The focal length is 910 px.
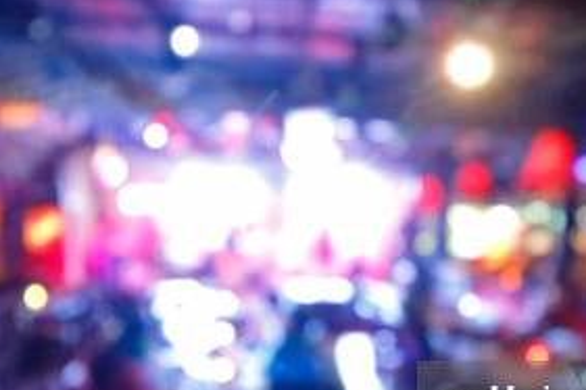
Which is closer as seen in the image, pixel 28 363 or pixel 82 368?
pixel 82 368

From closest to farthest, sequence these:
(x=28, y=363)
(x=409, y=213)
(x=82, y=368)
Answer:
(x=82, y=368) < (x=28, y=363) < (x=409, y=213)

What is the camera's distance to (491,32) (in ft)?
25.4

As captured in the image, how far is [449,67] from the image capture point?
276 inches

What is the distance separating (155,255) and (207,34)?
4.17 meters

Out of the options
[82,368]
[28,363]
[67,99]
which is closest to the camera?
[82,368]

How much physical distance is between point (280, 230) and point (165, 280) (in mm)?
2178

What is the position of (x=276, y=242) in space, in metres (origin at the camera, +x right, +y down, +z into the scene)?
(-0.22, 0.65, 12.19)

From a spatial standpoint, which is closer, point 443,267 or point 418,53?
point 418,53

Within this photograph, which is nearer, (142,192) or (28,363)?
(28,363)

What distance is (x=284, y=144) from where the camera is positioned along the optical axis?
35.6 feet

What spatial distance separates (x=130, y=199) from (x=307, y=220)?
92.2 inches

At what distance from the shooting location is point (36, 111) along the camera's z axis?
10.4 metres

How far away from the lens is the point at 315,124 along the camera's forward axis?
10.3 meters

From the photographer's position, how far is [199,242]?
10803 mm

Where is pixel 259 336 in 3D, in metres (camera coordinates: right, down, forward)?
(-0.34, 1.46, 9.28)

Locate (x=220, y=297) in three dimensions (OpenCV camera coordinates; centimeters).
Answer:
(-78, 110, 971)

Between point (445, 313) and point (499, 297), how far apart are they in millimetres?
3073

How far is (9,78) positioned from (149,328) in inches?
155

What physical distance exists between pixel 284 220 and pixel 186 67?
139 inches

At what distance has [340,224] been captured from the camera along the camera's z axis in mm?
12379

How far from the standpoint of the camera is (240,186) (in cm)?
1075

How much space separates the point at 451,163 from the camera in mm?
14808
